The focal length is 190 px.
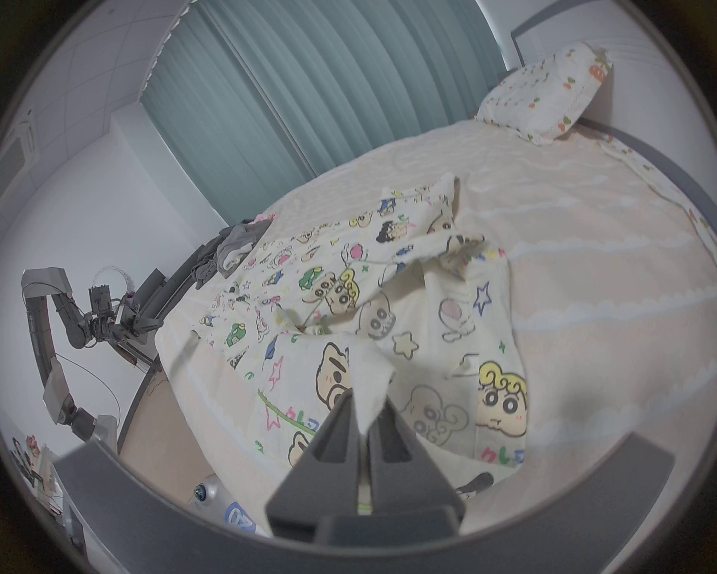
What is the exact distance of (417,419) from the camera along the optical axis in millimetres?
105

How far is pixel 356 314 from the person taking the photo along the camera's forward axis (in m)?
0.195

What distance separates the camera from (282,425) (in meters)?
0.108

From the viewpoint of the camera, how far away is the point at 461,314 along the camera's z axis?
140 mm

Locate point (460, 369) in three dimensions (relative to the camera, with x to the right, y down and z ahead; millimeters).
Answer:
(69, 55, 115)

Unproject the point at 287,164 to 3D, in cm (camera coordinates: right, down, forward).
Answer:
(-64.2, -112.4, 152.6)

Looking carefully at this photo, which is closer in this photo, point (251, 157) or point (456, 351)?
point (456, 351)

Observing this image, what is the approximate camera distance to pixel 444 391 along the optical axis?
0.359 feet

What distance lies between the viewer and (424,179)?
37.1cm

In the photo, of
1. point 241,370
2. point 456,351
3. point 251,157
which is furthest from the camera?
point 251,157

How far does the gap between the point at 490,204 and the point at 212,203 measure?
9.805 feet

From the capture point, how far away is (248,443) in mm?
143

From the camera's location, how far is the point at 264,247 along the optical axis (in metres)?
0.533

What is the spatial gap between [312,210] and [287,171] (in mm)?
1369

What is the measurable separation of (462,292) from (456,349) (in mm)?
54

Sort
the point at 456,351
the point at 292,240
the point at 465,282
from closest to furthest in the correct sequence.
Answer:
the point at 456,351 → the point at 465,282 → the point at 292,240

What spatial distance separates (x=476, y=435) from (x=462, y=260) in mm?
139

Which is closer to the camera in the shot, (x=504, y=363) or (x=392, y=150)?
(x=504, y=363)

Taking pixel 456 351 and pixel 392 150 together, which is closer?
pixel 456 351

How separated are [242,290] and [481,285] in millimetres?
445

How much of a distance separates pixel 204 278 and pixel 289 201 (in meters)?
0.640

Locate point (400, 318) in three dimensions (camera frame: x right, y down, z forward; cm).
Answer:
(3.8, 2.8, 17.3)

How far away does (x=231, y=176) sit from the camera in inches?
67.43
